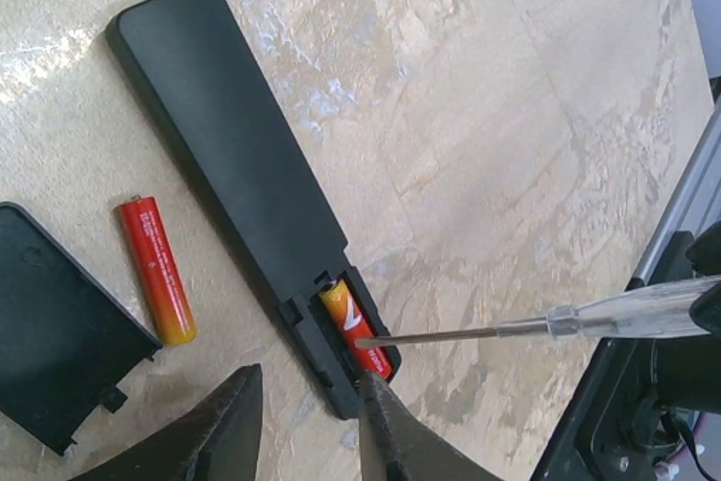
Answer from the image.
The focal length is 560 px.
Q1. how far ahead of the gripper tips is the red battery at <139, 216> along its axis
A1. 36 millimetres

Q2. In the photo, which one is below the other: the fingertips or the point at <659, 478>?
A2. the point at <659, 478>

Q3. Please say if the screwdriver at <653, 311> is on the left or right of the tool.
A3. right

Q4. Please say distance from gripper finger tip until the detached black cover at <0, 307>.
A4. 79 millimetres

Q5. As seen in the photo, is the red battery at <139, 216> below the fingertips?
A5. no

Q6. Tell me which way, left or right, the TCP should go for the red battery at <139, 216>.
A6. left

